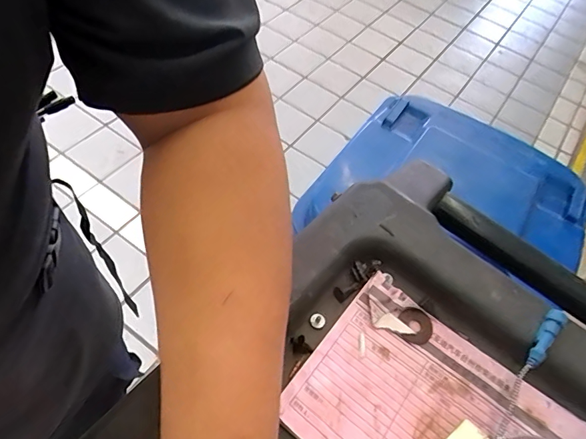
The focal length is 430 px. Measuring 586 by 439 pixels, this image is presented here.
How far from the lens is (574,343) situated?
0.347m

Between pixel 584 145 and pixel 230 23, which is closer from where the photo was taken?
pixel 230 23

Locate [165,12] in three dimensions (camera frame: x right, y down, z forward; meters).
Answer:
(-0.064, -0.104, 0.214)

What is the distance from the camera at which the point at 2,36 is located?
0.582ft

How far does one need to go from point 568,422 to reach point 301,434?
0.207 meters

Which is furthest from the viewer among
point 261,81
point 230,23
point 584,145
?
point 584,145

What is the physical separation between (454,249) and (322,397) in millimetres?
170

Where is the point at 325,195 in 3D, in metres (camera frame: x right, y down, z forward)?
(0.054, -0.040, 0.716)

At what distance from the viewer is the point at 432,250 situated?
369mm

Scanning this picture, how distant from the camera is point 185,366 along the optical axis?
0.221 meters

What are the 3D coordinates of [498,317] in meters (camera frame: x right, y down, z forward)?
(0.165, 0.079, 0.345)

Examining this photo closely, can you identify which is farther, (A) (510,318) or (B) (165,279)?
(A) (510,318)

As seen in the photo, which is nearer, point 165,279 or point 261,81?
point 165,279

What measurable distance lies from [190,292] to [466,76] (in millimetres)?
2330

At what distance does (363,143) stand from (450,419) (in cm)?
68.4

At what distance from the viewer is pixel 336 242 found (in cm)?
36.5

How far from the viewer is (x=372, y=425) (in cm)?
30.7

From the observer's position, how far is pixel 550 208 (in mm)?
756

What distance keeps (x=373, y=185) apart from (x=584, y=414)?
245 millimetres

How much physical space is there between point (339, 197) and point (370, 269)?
0.242 feet

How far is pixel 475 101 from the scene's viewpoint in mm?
2291

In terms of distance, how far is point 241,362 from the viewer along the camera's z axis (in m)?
0.223

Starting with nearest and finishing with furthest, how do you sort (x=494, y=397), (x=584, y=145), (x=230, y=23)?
(x=230, y=23), (x=494, y=397), (x=584, y=145)
